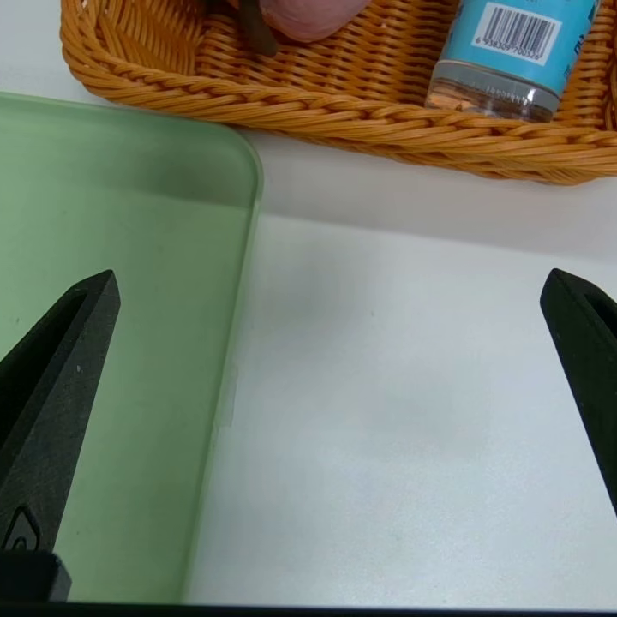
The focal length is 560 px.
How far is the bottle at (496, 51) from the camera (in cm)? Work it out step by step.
Physical size ≈ 5.4 cm
Edges: (445, 45), (575, 62)
Apparent size = √((575 − 445)² + (62 − 45)²) = 131 px
Distance from the camera = focal length × physical size / apparent size = 560 × 5.4 / 131 = 23.1 cm
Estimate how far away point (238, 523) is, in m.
0.271
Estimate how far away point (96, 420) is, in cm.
28.0
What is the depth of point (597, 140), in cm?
21.3
